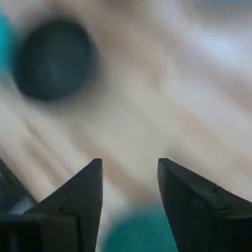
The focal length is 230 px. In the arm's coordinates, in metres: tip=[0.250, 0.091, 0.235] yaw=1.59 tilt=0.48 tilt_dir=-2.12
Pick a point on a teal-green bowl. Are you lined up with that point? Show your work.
Teal-green bowl: pixel (139, 231)
Spot straight below the gripper: (182, 123)
Gap right in the picture ≈ -0.062 m
Gap up in the picture ≈ -0.183 m
Picture right, in the arm's axes = (cos(yaw), sin(yaw)) = (cos(1.59), sin(1.59)) = (-0.019, 1.000)
Picture up, in the arm's axes = (-sin(yaw), cos(yaw)) = (-1.000, -0.019)
Move = gap right · picture right + gap up · picture up = -0.062 · (-0.019, 1.000) + (-0.183) · (-1.000, -0.019) = (0.184, -0.059) m
Goal = tip + move = (0.250, 0.091) + (0.184, -0.059) = (0.434, 0.032) m
Distance to move = √(0.184² + (-0.059)²) = 0.193 m
Lined up (within 0.02 m)? 0.193 ≥ 0.02, so no
